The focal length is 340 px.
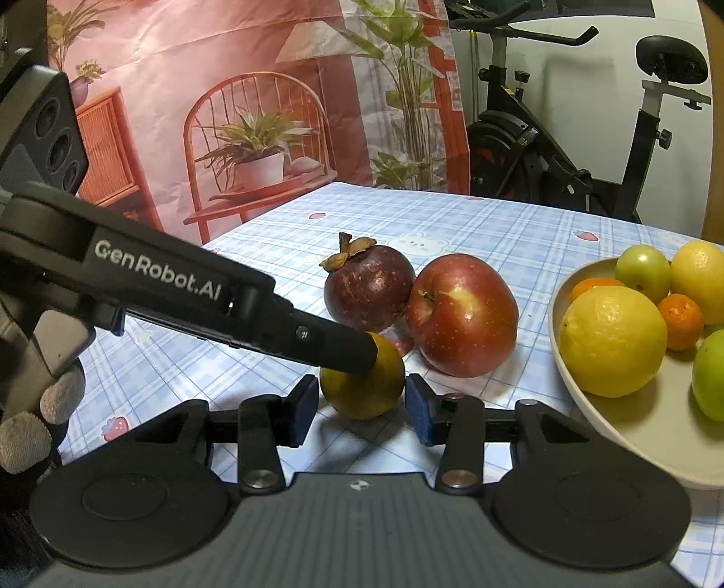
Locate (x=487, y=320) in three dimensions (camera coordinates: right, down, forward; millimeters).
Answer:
(61, 8, 152)

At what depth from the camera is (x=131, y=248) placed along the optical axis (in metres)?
0.066

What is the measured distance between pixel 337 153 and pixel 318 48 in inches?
12.98

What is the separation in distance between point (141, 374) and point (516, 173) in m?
1.179

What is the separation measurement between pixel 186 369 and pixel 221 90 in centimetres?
80.0

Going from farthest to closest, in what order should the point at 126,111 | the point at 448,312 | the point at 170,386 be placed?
1. the point at 126,111
2. the point at 170,386
3. the point at 448,312

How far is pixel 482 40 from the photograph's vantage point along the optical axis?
3.603ft

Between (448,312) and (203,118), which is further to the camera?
(203,118)

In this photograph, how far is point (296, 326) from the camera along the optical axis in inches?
4.19

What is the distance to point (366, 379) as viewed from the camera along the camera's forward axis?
0.132 meters

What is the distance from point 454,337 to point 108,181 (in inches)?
36.78

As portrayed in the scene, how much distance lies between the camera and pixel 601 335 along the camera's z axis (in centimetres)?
11.5

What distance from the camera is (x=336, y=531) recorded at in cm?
4.5

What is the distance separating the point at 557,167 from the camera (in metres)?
0.703

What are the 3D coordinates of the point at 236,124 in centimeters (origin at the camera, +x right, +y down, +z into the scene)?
(-32.4, -47.5, 76.4)

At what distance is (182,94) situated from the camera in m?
0.659

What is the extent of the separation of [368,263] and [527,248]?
181mm

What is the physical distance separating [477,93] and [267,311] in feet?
5.136

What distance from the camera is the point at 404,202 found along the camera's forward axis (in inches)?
18.02

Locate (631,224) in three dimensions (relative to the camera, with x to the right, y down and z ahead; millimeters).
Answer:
(332, -97, 306)

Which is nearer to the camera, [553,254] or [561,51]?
[553,254]

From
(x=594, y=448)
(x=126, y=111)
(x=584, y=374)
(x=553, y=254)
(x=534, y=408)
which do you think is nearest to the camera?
(x=594, y=448)

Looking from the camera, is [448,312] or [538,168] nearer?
[448,312]
